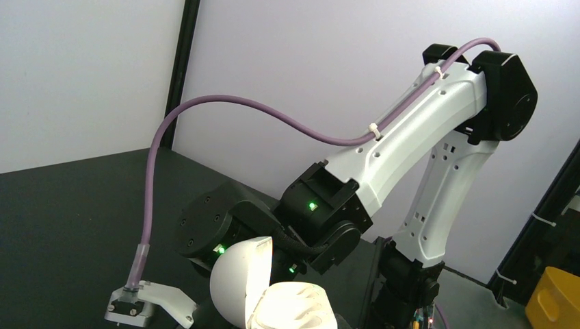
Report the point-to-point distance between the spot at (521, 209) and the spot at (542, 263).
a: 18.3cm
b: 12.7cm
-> b
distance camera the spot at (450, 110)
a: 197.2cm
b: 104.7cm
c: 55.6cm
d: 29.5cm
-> d
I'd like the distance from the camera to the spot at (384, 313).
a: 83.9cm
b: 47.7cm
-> b
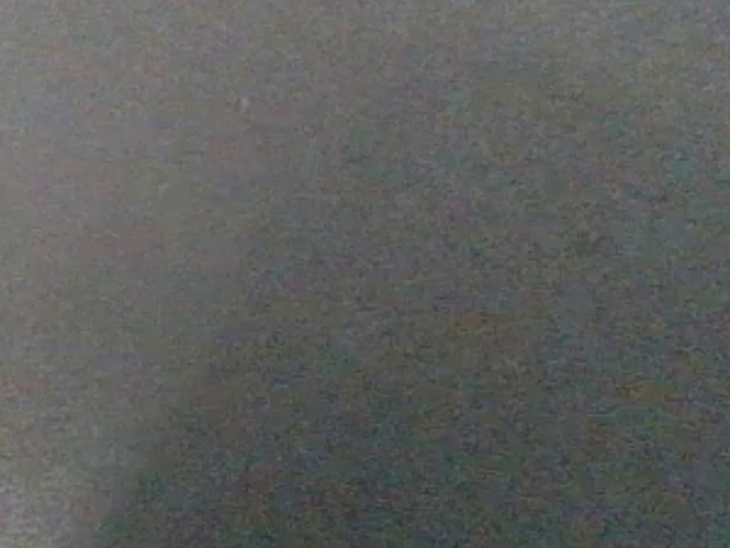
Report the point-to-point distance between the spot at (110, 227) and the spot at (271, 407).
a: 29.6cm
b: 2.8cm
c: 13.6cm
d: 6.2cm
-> b
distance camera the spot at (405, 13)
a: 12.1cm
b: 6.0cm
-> a
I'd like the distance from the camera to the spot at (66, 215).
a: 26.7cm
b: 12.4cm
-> b
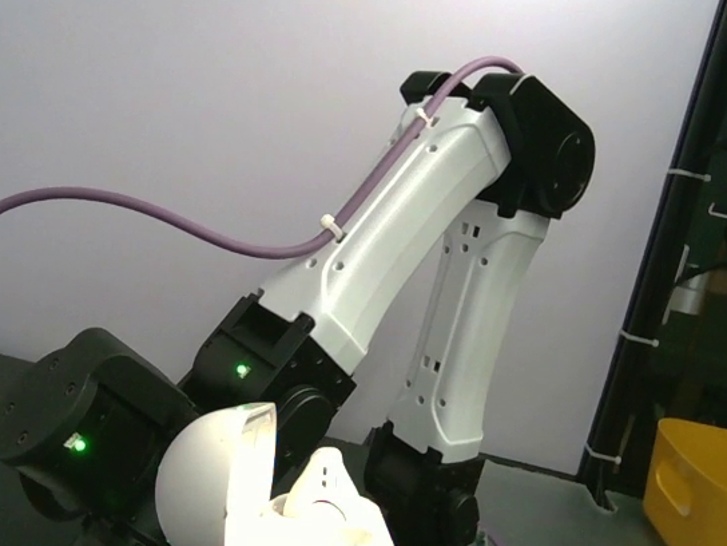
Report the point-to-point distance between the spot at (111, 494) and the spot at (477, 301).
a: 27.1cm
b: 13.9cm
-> a
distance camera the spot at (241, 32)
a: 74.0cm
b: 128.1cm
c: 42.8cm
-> a
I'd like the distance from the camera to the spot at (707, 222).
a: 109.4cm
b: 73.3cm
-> b
